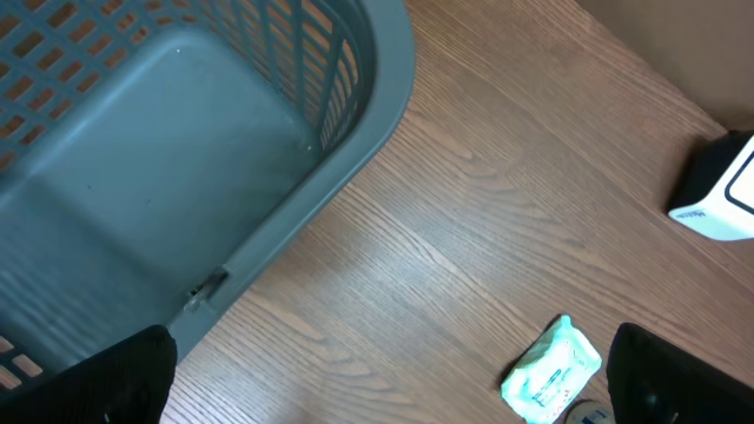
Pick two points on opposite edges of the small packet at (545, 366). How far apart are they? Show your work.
Physical size: about 7.3 cm
Endpoints: (527, 351), (576, 394)
Apparent size = sqrt((576 - 527)^2 + (394 - 351)^2) = 65 px
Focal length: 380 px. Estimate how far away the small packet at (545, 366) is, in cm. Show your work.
Distance from the camera = focal length * physical size / apparent size = 380 * 7.3 / 65 = 42.7 cm
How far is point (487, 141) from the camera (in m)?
0.481
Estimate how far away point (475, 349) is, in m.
0.465
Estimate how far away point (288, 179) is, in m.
0.442
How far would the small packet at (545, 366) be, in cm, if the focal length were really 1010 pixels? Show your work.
Distance from the camera = focal length * physical size / apparent size = 1010 * 7.3 / 65 = 113.4 cm
